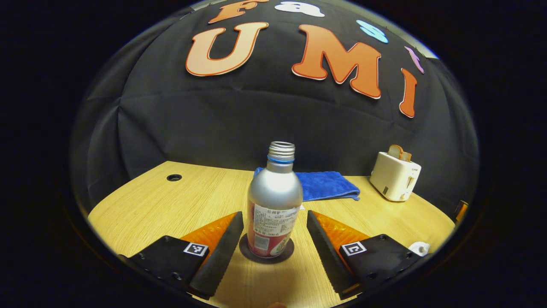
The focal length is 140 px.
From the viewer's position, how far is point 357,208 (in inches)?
11.10

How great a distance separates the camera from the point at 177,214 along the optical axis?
199 millimetres

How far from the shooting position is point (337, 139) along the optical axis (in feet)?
1.46

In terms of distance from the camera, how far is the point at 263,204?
10.4 cm

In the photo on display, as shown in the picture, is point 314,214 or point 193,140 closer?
point 314,214

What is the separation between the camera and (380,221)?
217 mm

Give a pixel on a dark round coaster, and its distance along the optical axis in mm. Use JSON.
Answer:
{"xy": [285, 256], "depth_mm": 137}

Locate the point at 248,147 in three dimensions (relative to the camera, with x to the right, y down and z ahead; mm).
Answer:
(-80, -32, 435)

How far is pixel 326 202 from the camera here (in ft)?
0.98

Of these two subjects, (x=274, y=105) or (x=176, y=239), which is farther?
(x=274, y=105)

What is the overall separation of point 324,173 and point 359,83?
386 mm

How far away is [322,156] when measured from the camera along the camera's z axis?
0.47 m

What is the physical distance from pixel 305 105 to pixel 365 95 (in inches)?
9.88

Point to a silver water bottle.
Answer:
(274, 201)

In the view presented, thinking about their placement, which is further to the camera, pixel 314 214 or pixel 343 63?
pixel 343 63

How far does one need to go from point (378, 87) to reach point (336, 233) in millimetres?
572

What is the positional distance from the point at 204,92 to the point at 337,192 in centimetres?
51.2

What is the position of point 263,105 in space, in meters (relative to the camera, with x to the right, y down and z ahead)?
(-0.030, -0.173, 0.378)

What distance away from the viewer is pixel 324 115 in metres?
0.40

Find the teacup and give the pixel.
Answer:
(418, 247)
